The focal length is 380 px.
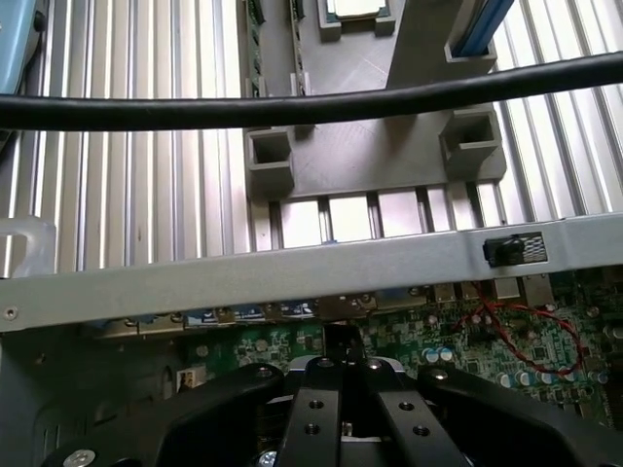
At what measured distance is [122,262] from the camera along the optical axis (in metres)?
0.30

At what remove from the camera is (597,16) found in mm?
335

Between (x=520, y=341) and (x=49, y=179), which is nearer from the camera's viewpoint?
(x=520, y=341)

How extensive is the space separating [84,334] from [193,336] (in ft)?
0.37

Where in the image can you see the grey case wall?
[291, 269]

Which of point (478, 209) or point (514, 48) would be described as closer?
point (478, 209)

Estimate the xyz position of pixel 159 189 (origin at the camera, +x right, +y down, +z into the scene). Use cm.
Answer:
(-12.5, -4.0, 31.4)

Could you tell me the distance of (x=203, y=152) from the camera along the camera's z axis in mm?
321

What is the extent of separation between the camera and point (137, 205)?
310 mm

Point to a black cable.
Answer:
(291, 105)

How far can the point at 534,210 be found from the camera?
0.981 ft

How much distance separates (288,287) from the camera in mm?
121

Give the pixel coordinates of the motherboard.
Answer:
(458, 341)

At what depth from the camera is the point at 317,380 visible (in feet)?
0.34

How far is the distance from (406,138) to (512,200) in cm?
9.7

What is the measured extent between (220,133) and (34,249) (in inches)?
7.58

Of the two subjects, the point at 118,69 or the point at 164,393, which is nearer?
the point at 164,393

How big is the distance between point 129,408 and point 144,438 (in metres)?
0.15

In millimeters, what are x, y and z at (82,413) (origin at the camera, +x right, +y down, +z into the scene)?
(-98, 75, 163)

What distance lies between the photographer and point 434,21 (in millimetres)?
212
